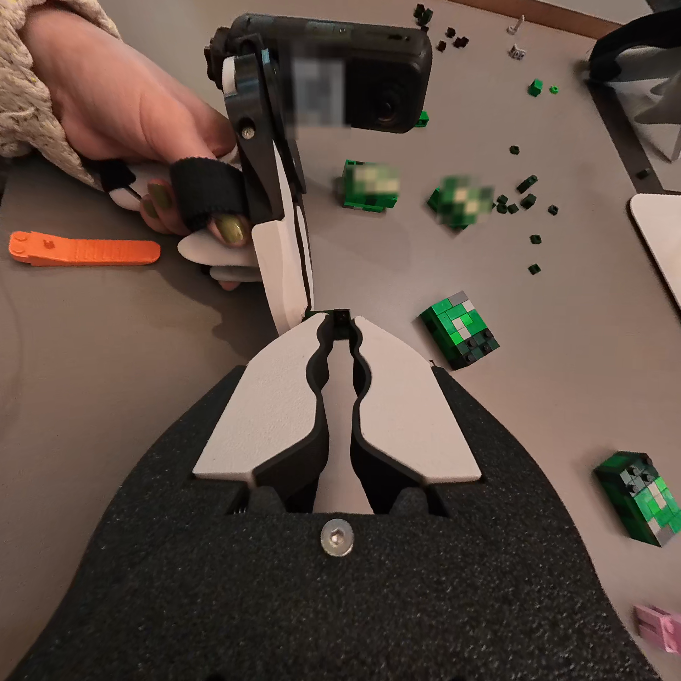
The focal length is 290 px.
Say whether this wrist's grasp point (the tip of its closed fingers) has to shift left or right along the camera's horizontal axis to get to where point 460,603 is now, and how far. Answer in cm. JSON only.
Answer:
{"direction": "right", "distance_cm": 1.8}

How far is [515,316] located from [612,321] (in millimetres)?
103

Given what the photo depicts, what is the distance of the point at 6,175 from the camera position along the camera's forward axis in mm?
185

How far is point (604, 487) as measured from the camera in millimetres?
205

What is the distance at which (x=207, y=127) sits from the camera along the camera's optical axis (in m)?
0.14

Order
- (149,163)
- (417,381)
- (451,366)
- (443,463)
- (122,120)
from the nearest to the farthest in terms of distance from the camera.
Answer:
(443,463)
(417,381)
(122,120)
(149,163)
(451,366)

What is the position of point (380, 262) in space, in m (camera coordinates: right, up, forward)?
(0.031, 0.060, 0.222)

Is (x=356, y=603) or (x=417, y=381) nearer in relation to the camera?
(x=356, y=603)

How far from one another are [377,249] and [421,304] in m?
0.06

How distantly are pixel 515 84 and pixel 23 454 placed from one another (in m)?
0.54

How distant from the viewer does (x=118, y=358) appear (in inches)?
6.43

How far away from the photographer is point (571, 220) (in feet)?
0.94

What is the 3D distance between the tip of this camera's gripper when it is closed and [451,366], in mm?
107

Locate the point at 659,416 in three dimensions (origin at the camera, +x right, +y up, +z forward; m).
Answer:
(0.263, -0.063, 0.236)

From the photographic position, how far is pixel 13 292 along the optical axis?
0.16 meters

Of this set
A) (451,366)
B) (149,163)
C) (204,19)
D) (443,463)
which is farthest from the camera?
(204,19)

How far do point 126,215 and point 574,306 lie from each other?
358mm

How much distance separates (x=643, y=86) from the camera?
399 millimetres

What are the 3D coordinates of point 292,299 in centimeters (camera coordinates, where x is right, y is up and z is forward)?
(-2.3, 2.0, 13.5)

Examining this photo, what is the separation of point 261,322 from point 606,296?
309 mm

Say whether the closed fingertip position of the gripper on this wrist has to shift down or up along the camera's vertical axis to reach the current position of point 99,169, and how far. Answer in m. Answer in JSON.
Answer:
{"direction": "up", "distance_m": 0.085}

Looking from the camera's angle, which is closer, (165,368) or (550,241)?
(165,368)

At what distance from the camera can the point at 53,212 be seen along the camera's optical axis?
17.9cm

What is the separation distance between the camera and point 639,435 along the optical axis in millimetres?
226

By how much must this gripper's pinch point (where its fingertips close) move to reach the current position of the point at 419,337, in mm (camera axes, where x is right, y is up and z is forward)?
(57, -8, 66)

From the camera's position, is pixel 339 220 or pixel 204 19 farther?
pixel 204 19

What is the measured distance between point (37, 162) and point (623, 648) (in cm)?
32.4
